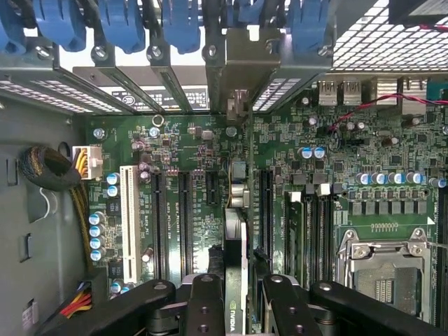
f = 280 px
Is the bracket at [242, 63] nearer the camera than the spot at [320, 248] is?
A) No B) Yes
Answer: B
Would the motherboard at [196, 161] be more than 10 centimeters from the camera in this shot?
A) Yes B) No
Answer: A
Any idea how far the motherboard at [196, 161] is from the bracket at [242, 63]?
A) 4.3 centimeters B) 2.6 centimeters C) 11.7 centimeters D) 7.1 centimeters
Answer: C
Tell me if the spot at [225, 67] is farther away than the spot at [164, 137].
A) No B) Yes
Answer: A
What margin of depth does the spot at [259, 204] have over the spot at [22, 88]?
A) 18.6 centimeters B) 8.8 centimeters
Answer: B
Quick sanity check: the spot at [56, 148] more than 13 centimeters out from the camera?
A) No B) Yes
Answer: B
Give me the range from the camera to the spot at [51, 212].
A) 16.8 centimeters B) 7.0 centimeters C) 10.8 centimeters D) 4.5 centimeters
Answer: A
